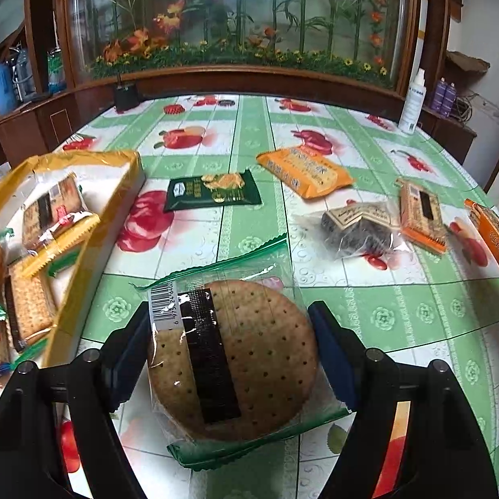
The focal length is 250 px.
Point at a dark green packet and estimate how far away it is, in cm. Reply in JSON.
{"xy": [212, 190], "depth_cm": 23.9}
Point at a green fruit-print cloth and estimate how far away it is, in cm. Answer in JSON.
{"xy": [386, 317], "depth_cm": 15.5}
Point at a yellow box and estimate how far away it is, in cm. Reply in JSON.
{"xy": [111, 232], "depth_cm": 19.0}
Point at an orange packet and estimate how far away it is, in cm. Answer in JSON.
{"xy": [305, 170], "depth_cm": 25.0}
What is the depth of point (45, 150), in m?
1.020
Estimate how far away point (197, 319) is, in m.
0.099
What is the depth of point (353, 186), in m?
0.268
